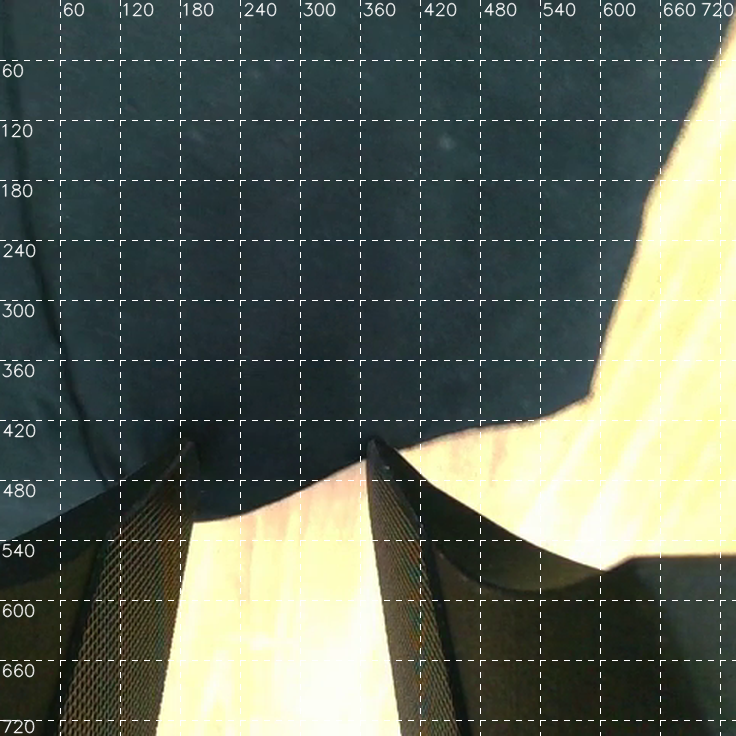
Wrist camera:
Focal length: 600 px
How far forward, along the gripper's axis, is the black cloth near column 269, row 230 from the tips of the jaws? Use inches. about 0.7 inches
